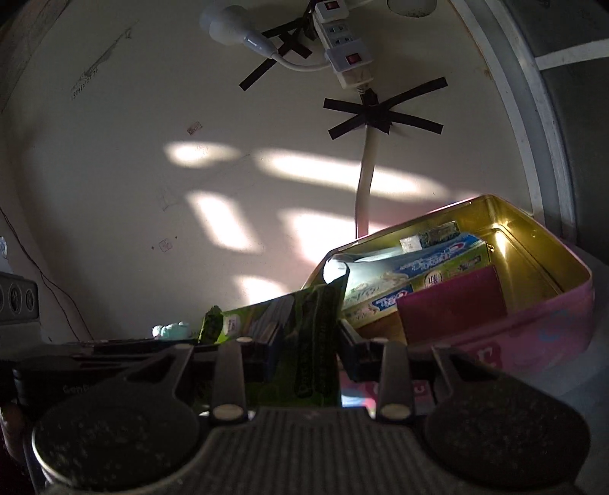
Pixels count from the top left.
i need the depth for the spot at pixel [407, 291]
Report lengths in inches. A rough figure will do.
Roughly 12 in.
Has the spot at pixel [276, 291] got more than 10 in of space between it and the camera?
Yes.
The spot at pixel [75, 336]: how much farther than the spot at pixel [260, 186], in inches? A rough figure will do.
Roughly 8 in.
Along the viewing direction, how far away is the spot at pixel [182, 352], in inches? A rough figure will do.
Roughly 3 in.
